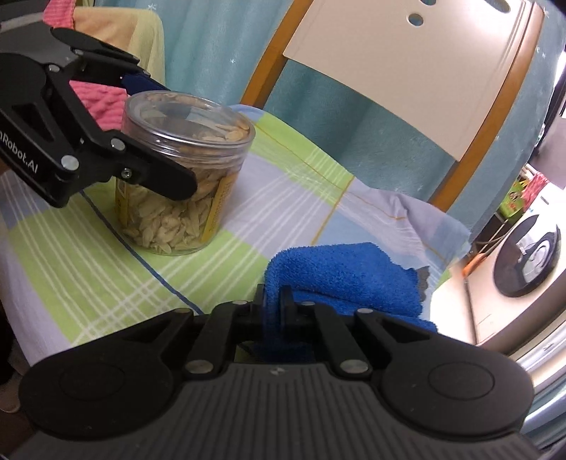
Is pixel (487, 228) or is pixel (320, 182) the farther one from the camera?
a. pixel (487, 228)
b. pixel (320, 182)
a
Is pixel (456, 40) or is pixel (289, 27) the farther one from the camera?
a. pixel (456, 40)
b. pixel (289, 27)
b
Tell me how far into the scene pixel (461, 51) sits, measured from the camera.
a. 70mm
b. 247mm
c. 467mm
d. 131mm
b
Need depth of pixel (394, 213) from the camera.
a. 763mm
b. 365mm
b
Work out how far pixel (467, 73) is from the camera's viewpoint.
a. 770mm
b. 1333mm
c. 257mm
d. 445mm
c
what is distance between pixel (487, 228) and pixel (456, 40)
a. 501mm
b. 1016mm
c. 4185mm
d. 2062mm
d
